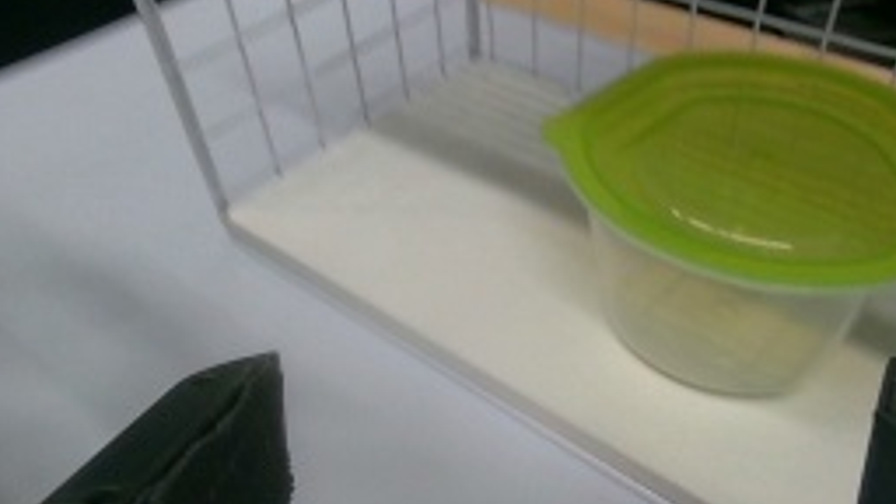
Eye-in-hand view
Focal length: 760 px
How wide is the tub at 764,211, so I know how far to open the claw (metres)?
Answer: 0.101
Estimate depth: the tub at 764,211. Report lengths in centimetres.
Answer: 19.4
